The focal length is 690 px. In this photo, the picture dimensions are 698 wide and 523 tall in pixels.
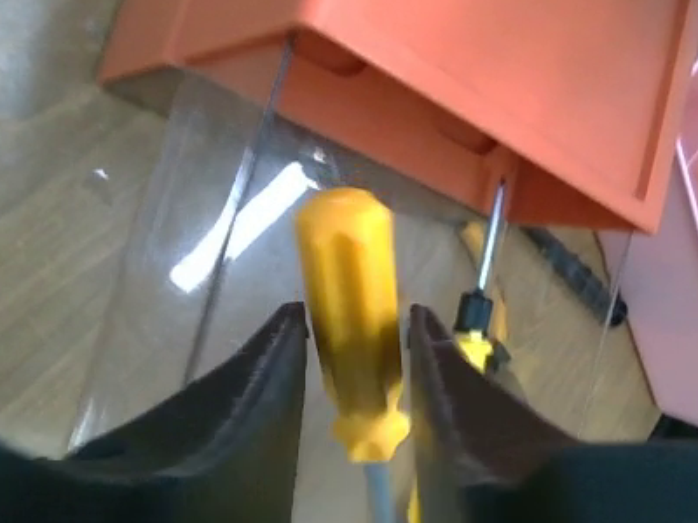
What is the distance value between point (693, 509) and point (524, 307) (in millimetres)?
414

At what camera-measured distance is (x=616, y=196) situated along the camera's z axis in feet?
0.75

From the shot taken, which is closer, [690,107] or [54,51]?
[54,51]

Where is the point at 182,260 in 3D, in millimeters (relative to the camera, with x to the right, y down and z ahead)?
(-70, -1, 292)

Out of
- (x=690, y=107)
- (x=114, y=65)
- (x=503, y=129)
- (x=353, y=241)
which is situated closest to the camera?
(x=353, y=241)

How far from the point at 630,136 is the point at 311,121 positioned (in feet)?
0.36

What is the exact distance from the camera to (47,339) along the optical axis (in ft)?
0.86

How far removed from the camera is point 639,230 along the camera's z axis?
0.796 ft

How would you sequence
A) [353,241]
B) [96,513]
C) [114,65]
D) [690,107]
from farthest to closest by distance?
[690,107]
[114,65]
[353,241]
[96,513]

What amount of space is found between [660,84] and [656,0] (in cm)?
2.9

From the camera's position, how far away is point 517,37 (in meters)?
0.19

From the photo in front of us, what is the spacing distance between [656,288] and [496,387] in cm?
40.6

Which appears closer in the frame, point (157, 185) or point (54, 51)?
point (54, 51)

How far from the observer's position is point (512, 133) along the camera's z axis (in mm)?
193

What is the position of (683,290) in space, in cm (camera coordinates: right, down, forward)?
(21.8, 1.9, 43.5)

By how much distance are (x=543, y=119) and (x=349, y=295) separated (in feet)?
0.34

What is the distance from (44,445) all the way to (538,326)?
0.981 ft

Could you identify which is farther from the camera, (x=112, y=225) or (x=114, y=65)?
(x=112, y=225)

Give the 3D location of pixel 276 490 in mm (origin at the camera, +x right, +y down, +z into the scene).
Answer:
(-11, 34, 105)

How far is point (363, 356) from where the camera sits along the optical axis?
13.9 centimetres

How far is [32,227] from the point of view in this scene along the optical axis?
0.837ft

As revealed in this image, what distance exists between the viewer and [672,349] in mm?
480

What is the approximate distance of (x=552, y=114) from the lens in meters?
0.20
